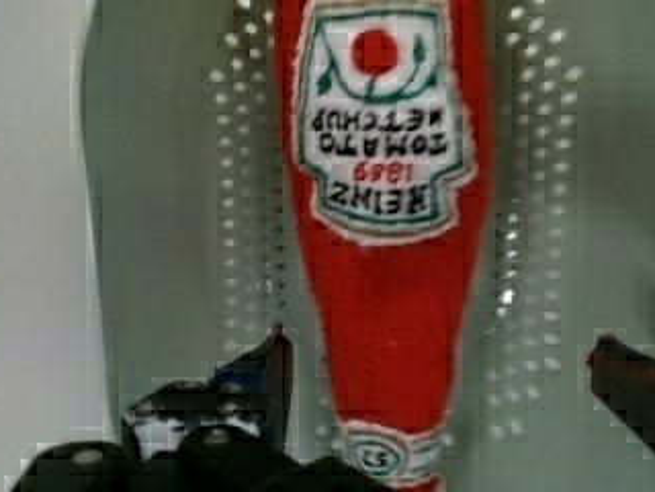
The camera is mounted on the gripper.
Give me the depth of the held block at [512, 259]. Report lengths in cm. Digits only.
Not found.
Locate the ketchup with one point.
[385, 236]
